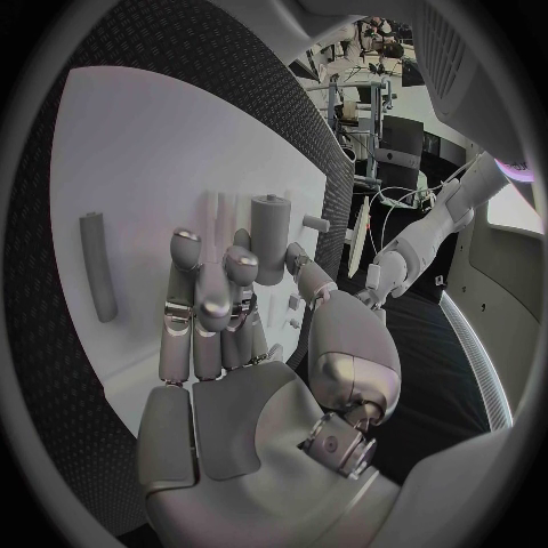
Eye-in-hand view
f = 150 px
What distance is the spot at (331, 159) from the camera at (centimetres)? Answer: 31.2 centimetres
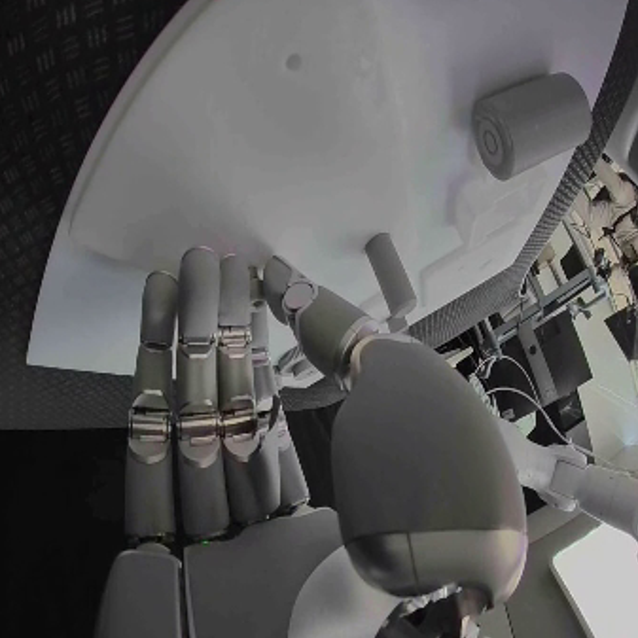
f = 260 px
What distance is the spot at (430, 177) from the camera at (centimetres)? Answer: 12.9 centimetres
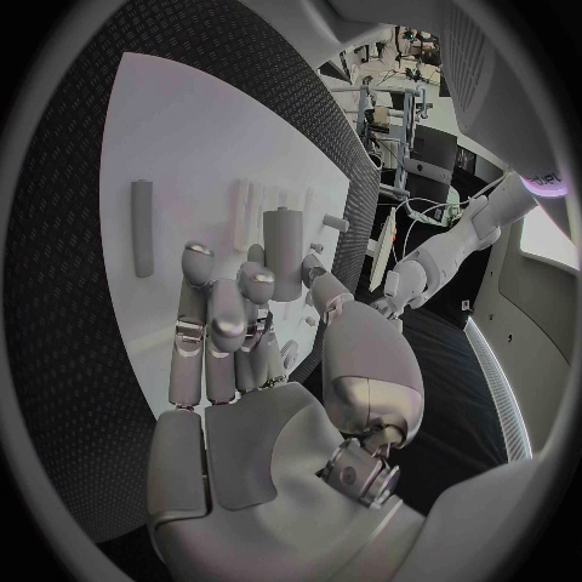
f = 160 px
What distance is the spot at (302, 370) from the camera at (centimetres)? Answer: 46.7 centimetres
